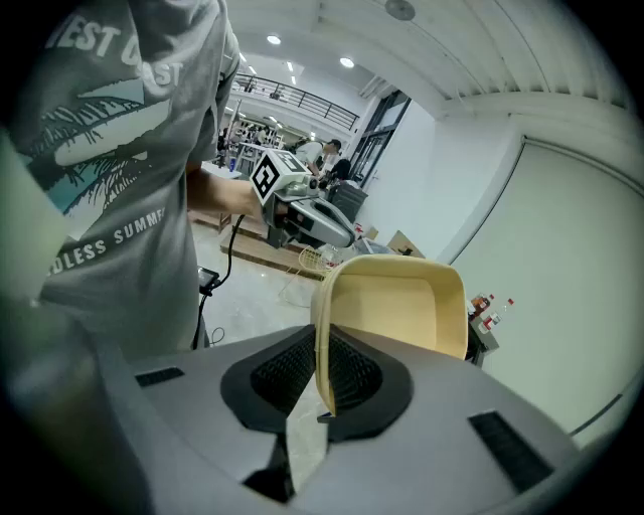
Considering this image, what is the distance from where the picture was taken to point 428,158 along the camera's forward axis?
1.543m

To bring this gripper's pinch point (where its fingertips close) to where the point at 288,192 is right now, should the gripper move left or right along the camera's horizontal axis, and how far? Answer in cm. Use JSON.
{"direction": "left", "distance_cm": 5.0}

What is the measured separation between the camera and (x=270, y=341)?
0.076m

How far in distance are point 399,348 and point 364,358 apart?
21mm

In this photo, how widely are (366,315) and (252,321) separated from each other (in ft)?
4.363

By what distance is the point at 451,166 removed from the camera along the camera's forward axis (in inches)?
47.10

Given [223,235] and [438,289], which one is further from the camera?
[223,235]

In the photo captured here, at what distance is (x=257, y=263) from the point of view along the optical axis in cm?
172.8

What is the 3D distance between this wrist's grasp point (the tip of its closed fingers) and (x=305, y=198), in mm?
221

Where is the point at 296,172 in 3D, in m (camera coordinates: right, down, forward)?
(-0.045, -0.142, 0.245)

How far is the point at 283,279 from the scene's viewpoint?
1728 millimetres

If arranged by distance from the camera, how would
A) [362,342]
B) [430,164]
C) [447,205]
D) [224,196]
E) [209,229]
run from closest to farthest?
[362,342]
[224,196]
[447,205]
[430,164]
[209,229]

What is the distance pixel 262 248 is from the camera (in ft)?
6.025

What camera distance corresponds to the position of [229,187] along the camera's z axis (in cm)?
30.0

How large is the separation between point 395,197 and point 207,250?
2602 millimetres

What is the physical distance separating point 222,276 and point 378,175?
307.6 cm

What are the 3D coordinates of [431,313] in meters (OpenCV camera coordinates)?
(0.133, 0.073, 0.154)

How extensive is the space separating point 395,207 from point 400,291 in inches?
86.34

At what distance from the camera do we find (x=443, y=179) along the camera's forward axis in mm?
1291

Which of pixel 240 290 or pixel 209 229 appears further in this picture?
pixel 209 229

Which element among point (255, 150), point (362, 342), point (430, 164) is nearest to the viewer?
point (362, 342)

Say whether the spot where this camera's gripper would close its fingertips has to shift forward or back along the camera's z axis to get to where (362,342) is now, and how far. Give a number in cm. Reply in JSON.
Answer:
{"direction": "back", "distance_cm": 2.0}

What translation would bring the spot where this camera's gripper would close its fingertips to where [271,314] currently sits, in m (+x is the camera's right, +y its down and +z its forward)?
(-0.464, 0.512, 1.207)

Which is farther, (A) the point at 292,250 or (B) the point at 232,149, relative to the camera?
(B) the point at 232,149

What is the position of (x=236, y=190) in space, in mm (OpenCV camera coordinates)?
(-190, -141, 300)

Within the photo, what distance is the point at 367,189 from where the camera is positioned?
3.012 m

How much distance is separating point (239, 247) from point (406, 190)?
7.541ft
